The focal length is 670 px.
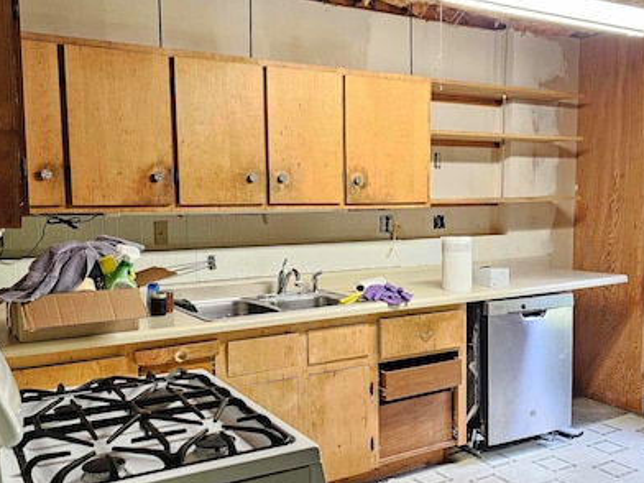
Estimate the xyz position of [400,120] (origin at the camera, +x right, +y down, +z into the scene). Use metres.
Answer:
(0.42, -0.65, 3.61)

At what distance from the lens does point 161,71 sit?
303 centimetres

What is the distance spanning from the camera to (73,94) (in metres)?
2.87

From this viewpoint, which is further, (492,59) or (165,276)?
(492,59)

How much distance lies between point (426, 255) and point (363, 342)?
3.92 ft

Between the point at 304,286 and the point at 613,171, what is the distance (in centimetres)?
224

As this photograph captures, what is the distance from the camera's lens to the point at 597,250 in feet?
14.5

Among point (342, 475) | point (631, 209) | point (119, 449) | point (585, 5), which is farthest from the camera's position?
point (631, 209)

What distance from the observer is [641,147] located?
4092 mm

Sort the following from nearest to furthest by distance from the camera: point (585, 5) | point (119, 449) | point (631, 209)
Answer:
1. point (119, 449)
2. point (585, 5)
3. point (631, 209)

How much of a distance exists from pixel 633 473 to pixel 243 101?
266cm

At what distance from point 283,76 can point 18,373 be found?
5.72 feet

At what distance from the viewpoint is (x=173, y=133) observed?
3.08 meters

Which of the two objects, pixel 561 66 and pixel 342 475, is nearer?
pixel 342 475

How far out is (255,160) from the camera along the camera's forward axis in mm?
3246

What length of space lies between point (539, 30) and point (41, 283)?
135 inches

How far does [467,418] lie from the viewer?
3.50m

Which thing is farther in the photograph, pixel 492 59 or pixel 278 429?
pixel 492 59

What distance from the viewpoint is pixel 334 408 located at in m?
3.08

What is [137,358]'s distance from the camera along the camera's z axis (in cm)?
264

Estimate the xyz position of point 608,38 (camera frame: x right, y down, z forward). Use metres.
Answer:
(1.87, -1.32, 4.28)

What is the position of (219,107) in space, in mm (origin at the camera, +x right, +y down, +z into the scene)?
(-461, -609, 3160)

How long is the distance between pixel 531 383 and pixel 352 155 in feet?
5.19
